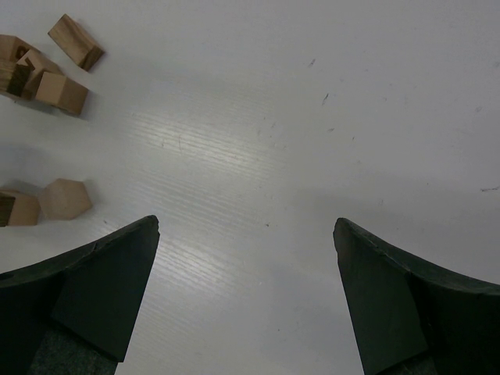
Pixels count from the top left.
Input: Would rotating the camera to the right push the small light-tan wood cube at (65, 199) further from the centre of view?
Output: yes
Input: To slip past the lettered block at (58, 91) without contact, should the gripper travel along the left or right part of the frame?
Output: right
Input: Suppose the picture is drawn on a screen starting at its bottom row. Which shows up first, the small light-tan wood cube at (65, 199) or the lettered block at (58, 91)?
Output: the small light-tan wood cube
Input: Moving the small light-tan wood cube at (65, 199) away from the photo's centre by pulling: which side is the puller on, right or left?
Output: left
